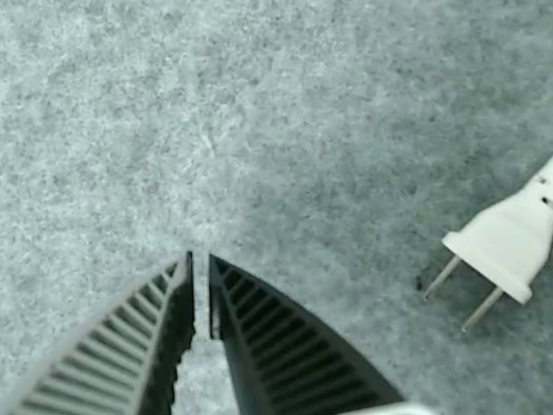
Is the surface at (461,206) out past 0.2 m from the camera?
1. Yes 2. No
2
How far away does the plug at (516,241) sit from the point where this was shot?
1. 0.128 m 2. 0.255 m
1
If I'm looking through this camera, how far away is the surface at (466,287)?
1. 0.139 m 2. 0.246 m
1
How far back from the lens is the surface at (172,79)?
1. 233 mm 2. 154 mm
2
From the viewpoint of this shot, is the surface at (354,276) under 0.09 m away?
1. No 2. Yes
1
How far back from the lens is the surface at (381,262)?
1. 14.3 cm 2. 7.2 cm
1
